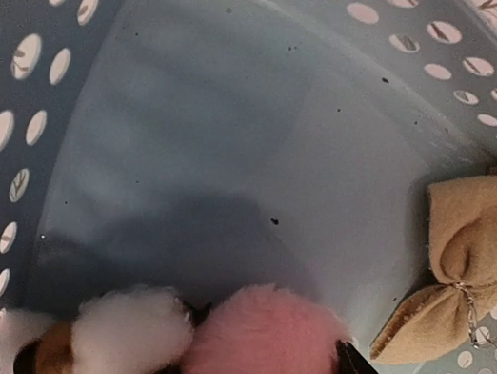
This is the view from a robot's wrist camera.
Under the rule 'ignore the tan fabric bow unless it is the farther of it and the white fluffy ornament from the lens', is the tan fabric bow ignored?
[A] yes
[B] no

[B] no

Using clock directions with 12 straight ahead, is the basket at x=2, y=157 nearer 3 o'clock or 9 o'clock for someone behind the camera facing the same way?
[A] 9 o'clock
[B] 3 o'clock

[A] 9 o'clock

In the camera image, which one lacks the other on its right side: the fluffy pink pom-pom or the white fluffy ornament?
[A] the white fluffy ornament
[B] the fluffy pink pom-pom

[B] the fluffy pink pom-pom

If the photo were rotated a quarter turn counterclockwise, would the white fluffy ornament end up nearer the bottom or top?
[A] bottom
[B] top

[A] bottom

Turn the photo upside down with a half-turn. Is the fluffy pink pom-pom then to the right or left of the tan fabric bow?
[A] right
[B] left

[A] right

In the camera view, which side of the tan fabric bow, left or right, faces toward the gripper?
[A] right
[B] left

[B] left

